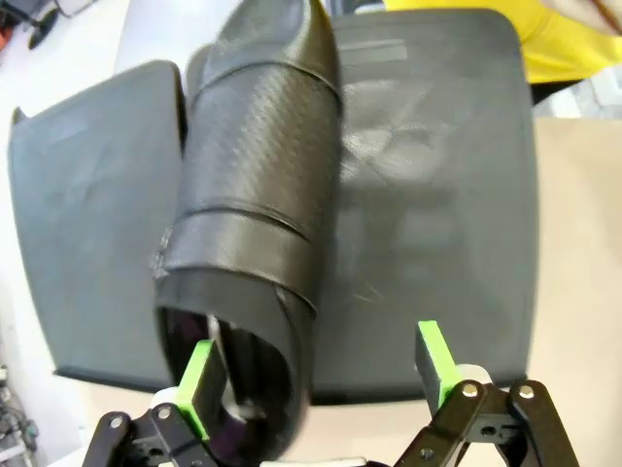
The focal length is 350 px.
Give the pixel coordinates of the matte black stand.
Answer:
[437,195]

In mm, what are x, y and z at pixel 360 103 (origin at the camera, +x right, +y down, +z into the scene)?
(26, -77, 190)

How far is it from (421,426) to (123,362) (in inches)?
10.52

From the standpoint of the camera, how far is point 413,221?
20.0 cm

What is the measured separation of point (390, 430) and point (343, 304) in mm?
152

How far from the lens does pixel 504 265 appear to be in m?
0.20

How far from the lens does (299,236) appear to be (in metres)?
0.14

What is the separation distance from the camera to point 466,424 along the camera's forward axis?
7.7 cm

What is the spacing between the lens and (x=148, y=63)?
20.3cm

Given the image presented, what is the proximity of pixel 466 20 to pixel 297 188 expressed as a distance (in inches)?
5.79

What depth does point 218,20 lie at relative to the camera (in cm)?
134.8

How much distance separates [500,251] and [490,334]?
0.06m

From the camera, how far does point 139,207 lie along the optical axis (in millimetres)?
228

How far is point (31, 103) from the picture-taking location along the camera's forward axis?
5.521 feet

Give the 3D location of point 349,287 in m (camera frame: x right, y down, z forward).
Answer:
(0.022, 0.030, 0.216)

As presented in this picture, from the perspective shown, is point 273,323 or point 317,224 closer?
point 273,323

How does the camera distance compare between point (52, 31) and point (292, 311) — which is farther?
point (52, 31)

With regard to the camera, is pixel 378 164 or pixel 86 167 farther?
pixel 86 167

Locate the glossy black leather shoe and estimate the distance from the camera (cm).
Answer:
(258, 195), 13.5 cm
